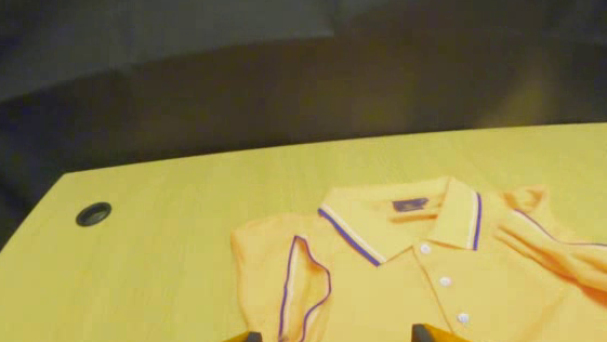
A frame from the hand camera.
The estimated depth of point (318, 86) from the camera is 0.50 m.
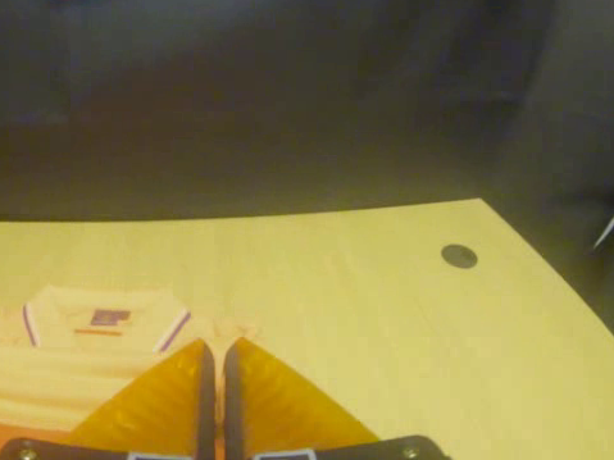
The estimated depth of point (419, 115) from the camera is 0.51 m.
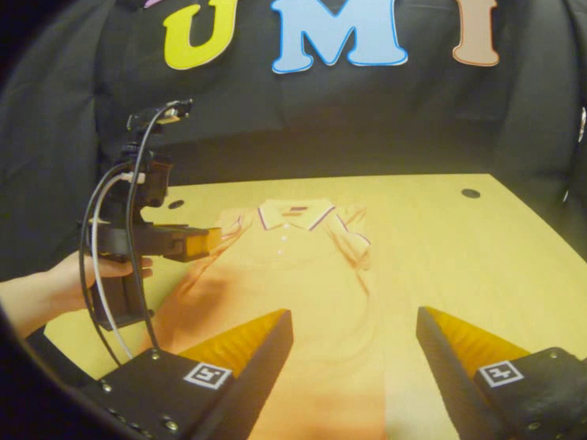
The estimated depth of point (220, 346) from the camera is 0.10 m.
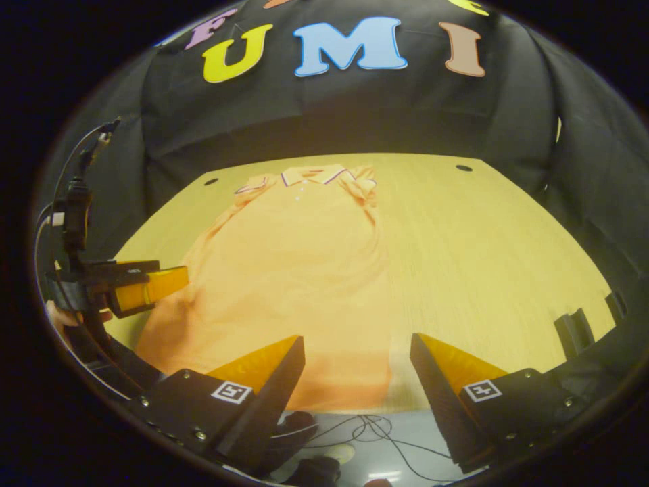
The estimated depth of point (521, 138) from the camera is 0.41 m.
